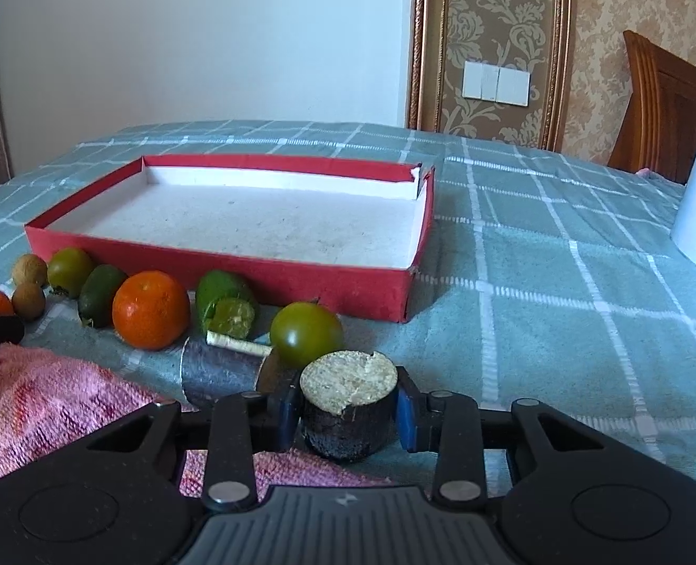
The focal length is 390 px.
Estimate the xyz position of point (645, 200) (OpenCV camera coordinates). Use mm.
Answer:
(437, -120, 449)

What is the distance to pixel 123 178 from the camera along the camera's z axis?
36.8cm

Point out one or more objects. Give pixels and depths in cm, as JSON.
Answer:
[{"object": "checked green cloth", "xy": [560, 299], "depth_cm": 24.3}]

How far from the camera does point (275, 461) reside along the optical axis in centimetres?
12.0

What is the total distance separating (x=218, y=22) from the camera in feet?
2.540

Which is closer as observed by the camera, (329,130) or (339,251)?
(339,251)

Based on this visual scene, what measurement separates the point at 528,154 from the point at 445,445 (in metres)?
0.625

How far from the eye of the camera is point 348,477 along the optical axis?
11.8cm

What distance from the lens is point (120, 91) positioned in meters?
0.840

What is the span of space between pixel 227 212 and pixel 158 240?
7.0 centimetres

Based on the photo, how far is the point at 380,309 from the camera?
0.707ft

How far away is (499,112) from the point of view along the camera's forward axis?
2.766ft

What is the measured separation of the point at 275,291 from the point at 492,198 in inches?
10.92

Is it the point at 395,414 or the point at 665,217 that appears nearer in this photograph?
the point at 395,414

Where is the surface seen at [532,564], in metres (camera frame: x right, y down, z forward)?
(0.024, 0.037, 0.038)

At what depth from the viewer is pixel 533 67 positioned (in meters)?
0.778

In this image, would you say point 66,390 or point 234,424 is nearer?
point 234,424

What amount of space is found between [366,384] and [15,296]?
0.787ft
